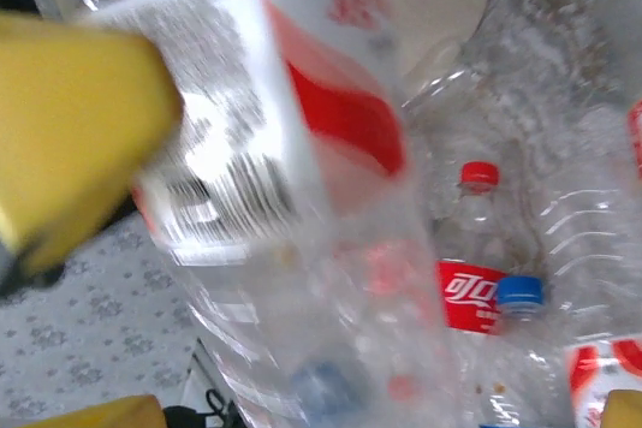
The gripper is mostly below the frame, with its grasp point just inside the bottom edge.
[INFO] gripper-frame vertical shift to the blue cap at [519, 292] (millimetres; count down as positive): 90
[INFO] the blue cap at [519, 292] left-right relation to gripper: right
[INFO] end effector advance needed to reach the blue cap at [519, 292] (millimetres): 193
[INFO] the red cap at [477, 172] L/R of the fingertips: right
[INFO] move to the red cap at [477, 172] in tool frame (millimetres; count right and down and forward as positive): (75, 34, 276)
